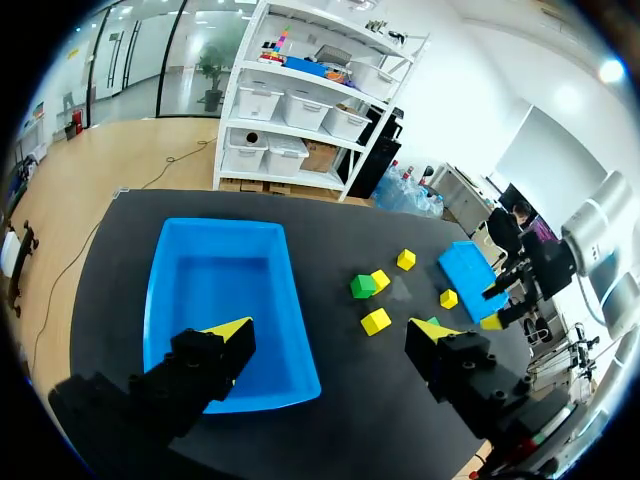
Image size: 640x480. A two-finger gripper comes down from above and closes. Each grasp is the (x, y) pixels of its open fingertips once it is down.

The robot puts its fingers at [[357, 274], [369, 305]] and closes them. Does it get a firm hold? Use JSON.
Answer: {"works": true}

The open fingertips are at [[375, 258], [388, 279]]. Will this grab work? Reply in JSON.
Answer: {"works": false, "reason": "misses"}

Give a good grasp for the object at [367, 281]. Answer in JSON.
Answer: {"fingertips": [[366, 302], [370, 272]]}

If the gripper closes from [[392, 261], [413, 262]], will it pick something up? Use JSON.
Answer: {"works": true}

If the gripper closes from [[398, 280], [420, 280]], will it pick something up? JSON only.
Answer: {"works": false, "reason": "misses"}

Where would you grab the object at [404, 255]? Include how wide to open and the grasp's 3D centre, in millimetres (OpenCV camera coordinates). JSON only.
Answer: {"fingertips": [[392, 252], [414, 265]], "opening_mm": 66, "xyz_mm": [171, 34, 467]}

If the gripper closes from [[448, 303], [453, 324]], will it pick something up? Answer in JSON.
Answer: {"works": false, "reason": "finger_hits_object"}

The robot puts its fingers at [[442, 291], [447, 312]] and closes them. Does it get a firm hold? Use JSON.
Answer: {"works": true}

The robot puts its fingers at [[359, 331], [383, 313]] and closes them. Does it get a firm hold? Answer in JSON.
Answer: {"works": true}

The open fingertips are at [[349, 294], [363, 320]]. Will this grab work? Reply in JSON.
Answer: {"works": false, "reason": "finger_hits_object"}

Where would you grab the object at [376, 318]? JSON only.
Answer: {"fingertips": [[365, 311], [380, 337]]}

